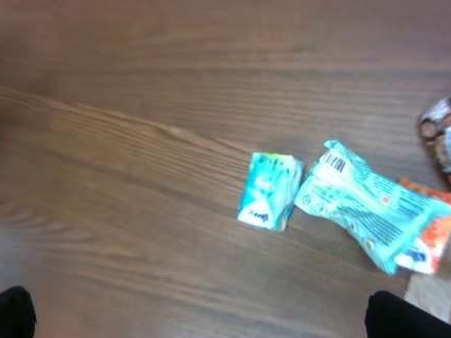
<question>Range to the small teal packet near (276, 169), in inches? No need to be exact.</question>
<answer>13 inches</answer>
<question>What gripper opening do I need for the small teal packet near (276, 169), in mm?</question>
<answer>51 millimetres</answer>
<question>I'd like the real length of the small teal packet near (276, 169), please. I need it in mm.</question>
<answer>74 millimetres</answer>
